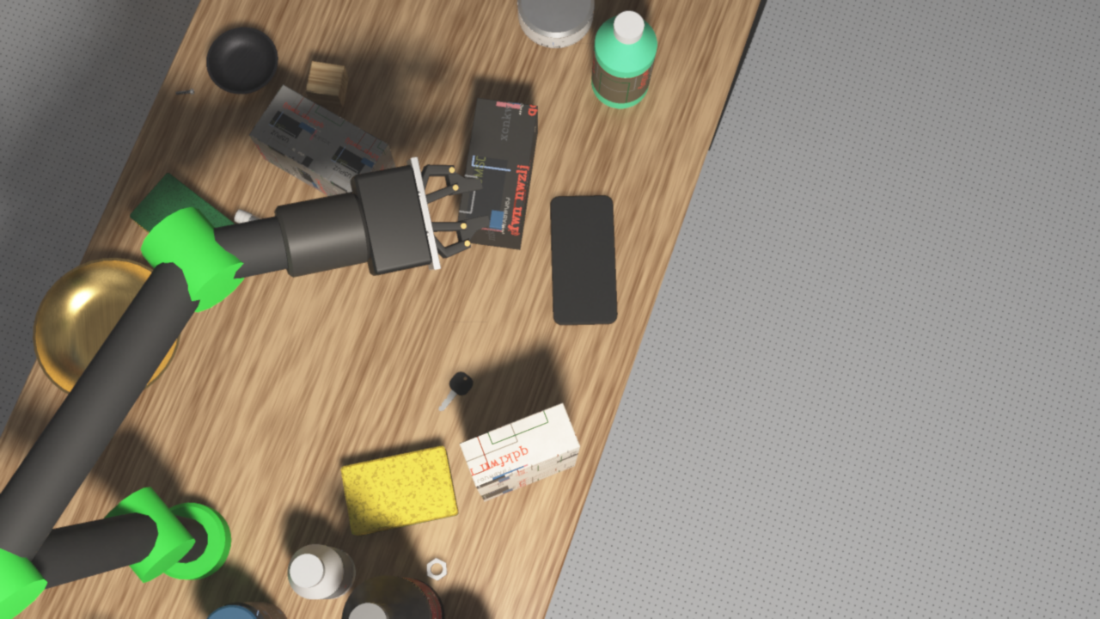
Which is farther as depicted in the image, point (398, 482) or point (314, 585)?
point (398, 482)

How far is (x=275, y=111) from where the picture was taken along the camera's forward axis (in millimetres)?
1309

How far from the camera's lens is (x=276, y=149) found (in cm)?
130.0

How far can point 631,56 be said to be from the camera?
1.285 metres

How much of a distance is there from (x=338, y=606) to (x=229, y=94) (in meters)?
0.569

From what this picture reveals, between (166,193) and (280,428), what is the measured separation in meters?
0.278

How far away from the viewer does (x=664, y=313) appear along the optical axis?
6.805 feet

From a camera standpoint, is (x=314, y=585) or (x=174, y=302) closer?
(x=174, y=302)

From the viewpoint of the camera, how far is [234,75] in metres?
1.395

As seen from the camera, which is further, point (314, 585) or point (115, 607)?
point (115, 607)

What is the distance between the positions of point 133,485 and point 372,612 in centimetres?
43.5

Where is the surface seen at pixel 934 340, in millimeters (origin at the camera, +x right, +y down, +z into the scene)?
(632, 52, 2068)

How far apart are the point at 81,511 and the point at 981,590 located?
136.9 cm

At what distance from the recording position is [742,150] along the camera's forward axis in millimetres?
2138

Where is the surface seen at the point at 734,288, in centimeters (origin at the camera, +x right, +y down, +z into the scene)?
(30.5, -3.5, 208.5)

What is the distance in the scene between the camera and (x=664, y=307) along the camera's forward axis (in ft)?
6.813

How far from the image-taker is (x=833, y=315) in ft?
6.810
